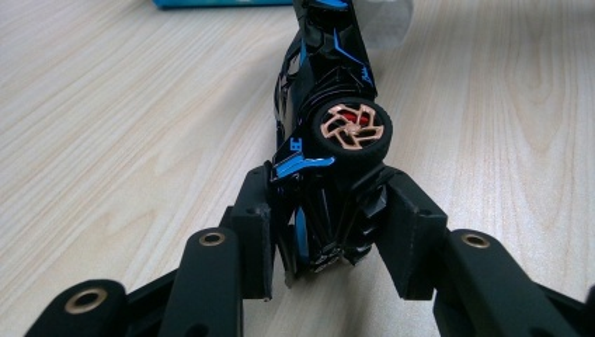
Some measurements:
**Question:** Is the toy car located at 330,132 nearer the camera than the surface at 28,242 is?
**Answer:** Yes.

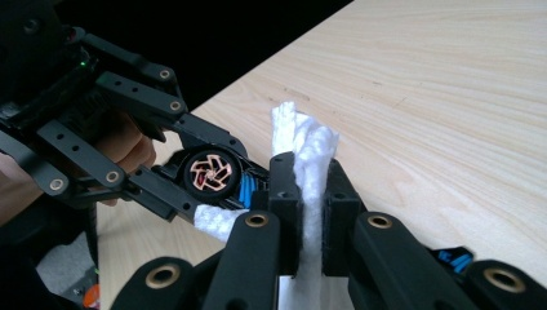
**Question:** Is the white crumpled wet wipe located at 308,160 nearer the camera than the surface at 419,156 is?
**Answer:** Yes.

